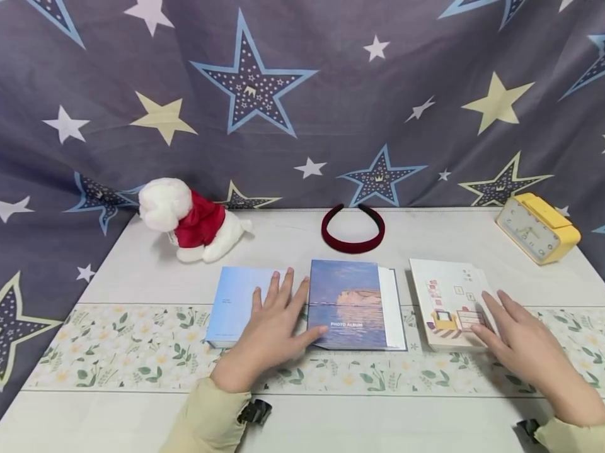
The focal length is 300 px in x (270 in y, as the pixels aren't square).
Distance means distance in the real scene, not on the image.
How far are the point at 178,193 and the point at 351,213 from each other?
0.371m

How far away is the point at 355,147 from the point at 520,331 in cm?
43.0

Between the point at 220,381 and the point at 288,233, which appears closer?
the point at 220,381

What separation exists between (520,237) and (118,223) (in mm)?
890

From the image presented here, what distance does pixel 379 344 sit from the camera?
476 millimetres

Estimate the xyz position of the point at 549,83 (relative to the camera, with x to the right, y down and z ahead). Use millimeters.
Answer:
(382, -248, 441)

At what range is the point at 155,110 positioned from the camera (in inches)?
22.36

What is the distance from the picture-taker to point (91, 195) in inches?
25.90

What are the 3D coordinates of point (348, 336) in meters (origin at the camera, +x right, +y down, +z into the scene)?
(0.074, 0.196, 0.481)

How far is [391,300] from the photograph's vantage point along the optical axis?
1.763ft

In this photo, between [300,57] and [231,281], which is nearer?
[300,57]

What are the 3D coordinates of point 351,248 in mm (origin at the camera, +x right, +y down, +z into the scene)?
(103, 52, 637)

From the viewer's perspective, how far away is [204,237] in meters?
0.613

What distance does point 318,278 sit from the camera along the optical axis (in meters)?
0.558

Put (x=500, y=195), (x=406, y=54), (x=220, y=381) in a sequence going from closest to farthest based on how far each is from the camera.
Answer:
(x=220, y=381) < (x=406, y=54) < (x=500, y=195)

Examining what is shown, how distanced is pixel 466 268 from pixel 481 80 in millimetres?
374

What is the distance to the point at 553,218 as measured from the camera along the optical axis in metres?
0.523

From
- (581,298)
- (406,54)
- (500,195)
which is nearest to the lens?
(406,54)

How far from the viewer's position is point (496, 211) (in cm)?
67.7

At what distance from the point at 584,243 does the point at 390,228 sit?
15.94 inches

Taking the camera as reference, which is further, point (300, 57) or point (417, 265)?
point (417, 265)

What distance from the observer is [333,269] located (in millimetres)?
568

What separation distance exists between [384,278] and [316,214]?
0.254 m
